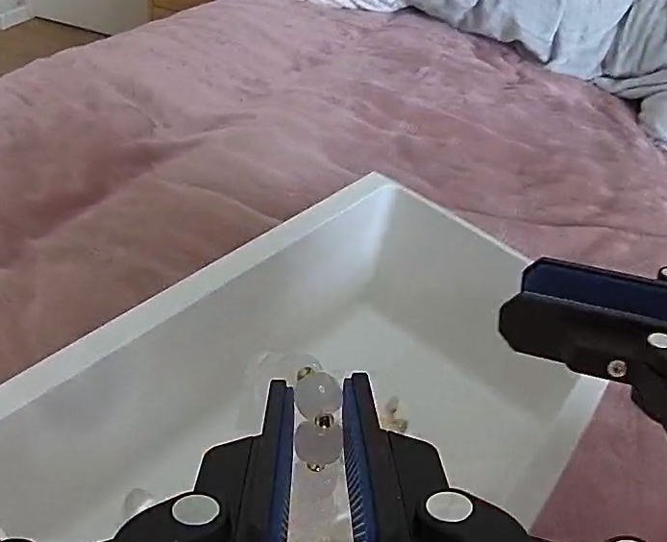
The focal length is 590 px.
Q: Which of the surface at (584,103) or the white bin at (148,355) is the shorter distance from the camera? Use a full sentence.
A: Of the surface at (584,103) and the white bin at (148,355), the camera is closer to the white bin at (148,355).
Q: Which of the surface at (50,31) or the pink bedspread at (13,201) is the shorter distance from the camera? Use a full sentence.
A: Of the surface at (50,31) and the pink bedspread at (13,201), the camera is closer to the pink bedspread at (13,201).
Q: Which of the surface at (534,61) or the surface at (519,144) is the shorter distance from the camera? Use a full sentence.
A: Of the surface at (534,61) and the surface at (519,144), the camera is closer to the surface at (519,144).
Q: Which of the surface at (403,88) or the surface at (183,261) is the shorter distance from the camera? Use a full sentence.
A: Of the surface at (403,88) and the surface at (183,261), the camera is closer to the surface at (183,261).
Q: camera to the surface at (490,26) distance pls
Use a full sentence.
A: Measured from the camera, the surface at (490,26) is 911 millimetres away.
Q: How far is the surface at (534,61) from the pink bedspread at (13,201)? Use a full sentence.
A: The distance of the surface at (534,61) from the pink bedspread at (13,201) is about 858 millimetres.
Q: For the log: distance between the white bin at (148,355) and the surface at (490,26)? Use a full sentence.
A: As the crow flies, the white bin at (148,355) to the surface at (490,26) is 869 millimetres.
